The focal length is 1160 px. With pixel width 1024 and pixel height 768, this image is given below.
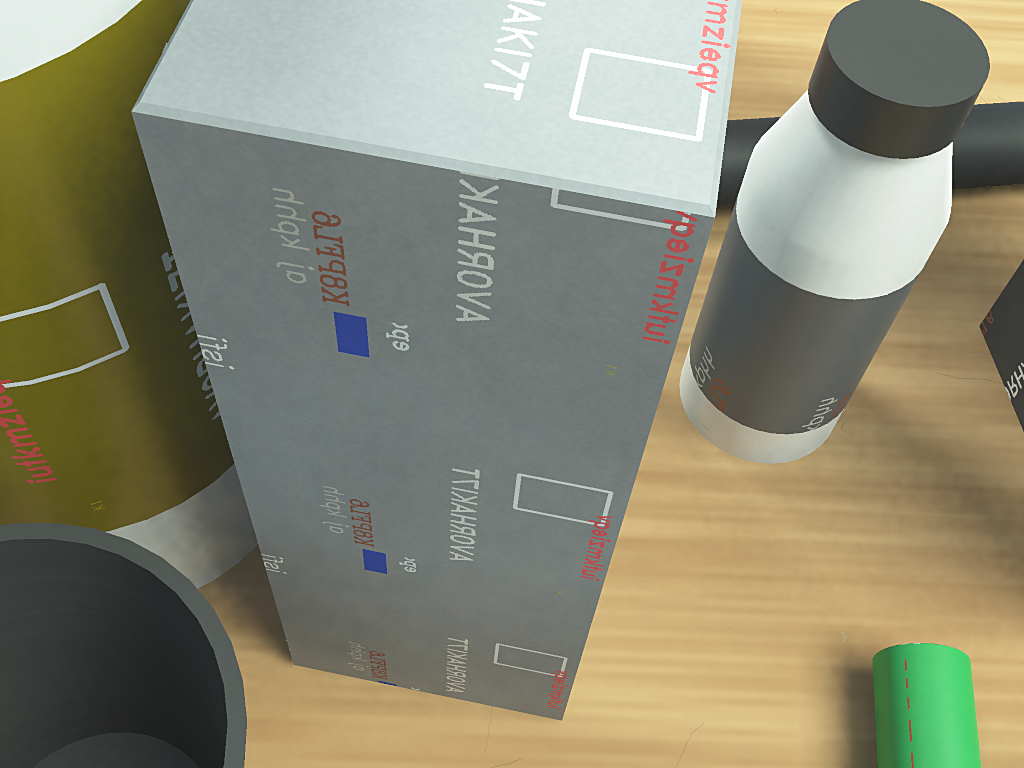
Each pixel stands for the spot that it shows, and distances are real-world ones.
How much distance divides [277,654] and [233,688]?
83 mm

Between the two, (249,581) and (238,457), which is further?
(249,581)

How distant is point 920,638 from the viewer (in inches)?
10.87

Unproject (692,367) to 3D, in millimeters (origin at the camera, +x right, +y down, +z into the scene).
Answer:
(46, -4, 296)

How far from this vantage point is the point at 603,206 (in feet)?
0.39

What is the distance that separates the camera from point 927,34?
21.6cm

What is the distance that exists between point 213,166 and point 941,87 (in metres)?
0.14

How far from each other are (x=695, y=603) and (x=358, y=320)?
0.520 ft

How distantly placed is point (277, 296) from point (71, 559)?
0.08m

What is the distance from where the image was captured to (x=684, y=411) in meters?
0.31

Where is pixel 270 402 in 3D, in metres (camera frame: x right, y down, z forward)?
(-0.035, 0.003, 0.167)

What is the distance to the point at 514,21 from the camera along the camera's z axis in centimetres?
13.2

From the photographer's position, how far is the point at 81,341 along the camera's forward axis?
0.19m

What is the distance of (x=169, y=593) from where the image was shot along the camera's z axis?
19.4 cm

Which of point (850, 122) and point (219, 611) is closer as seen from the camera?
point (850, 122)

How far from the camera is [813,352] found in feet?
0.85

